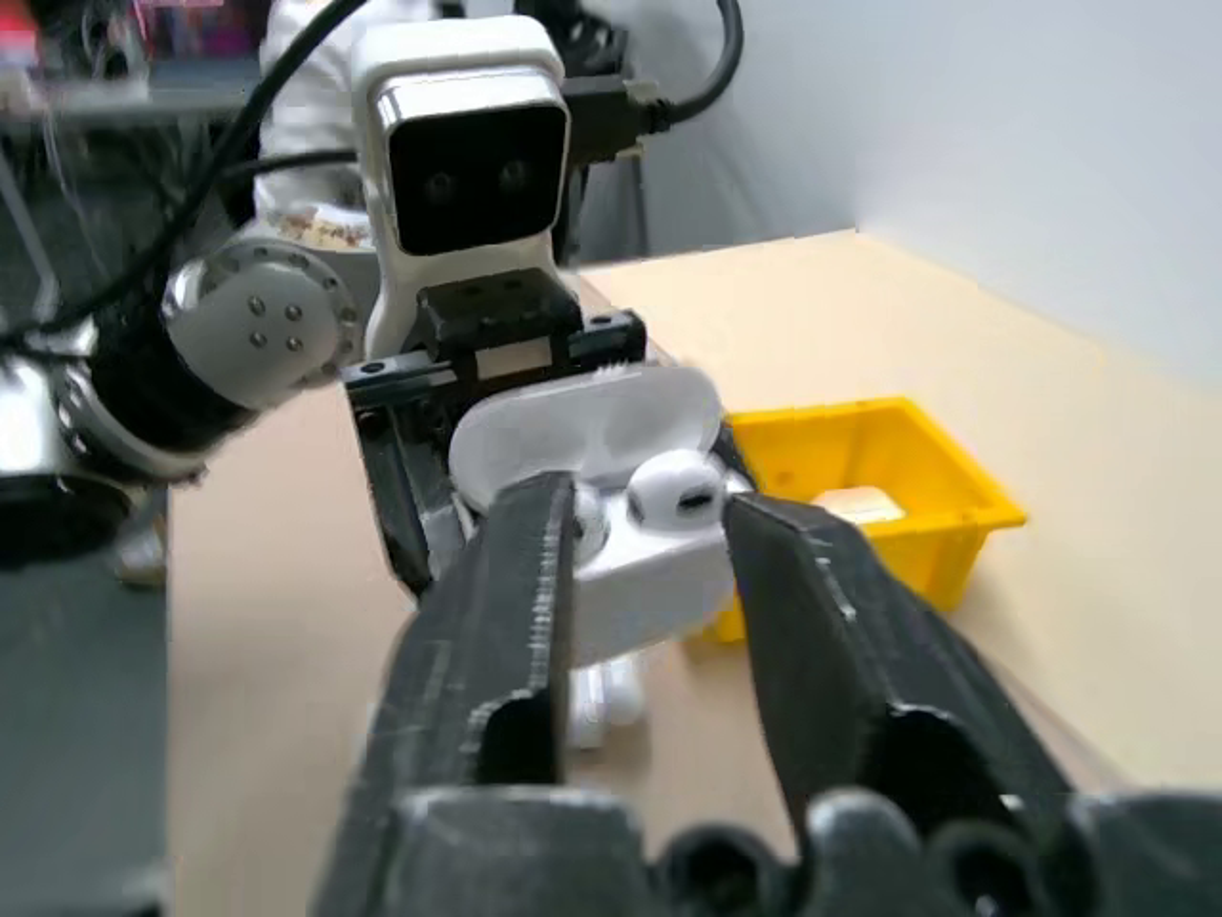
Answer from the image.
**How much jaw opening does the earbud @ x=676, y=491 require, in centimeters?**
around 1.7 cm

